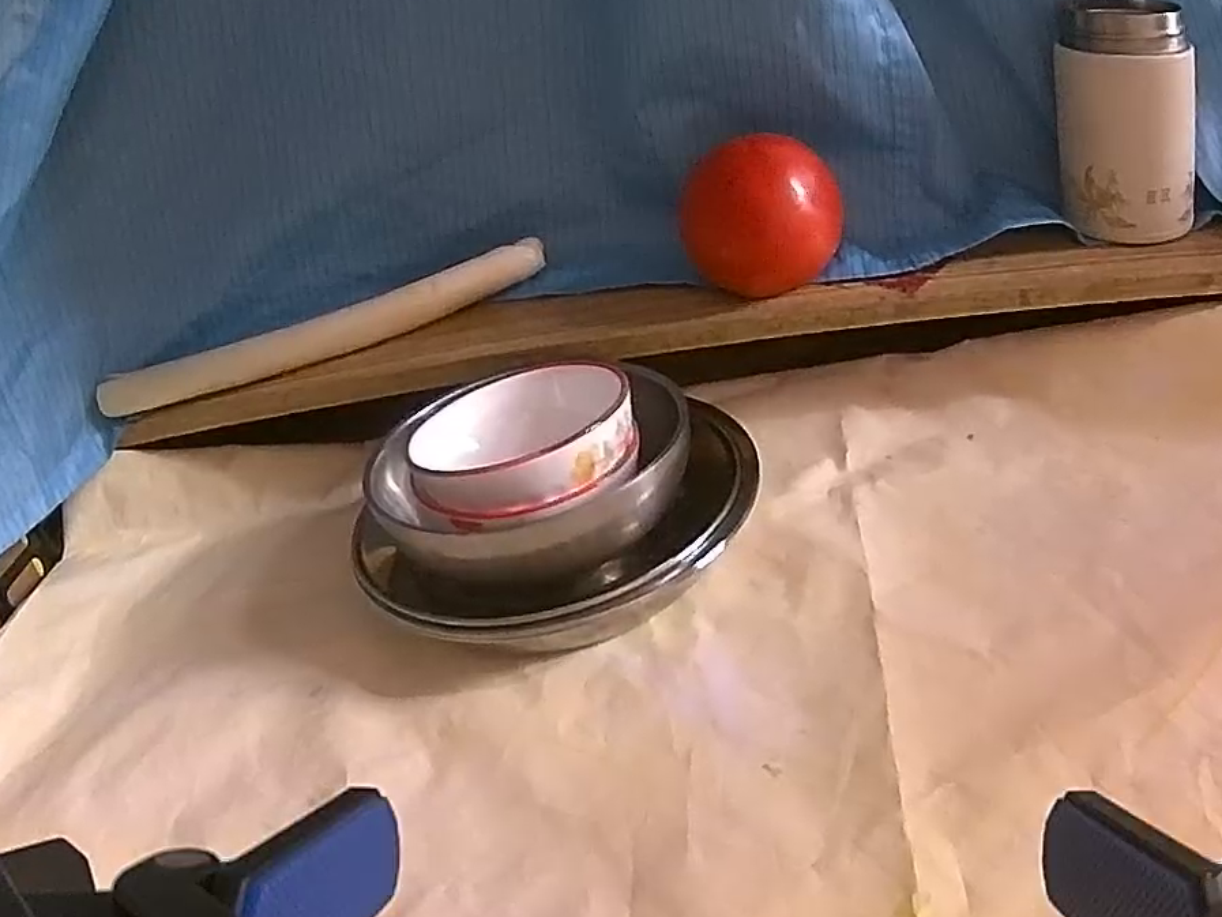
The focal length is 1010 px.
Operator: If some code reports x(the white flask at 1125,121) > x(the red tomato at 760,214) for this photo, which way across the image, left or right, does its x-axis run? Answer in JSON.
Robot: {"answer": "right"}
Operator: Suppose the white flask at 1125,121 and the red tomato at 760,214 switched positions. On which side of the white flask at 1125,121 would the red tomato at 760,214 then be, right or left? Answer in JSON.
Robot: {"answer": "right"}
Operator: Sweeping your eyes across from the right edge, would the pale rolling pin at 329,339 be seen before or after the midpoint? Answer in JSON.
Robot: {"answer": "after"}
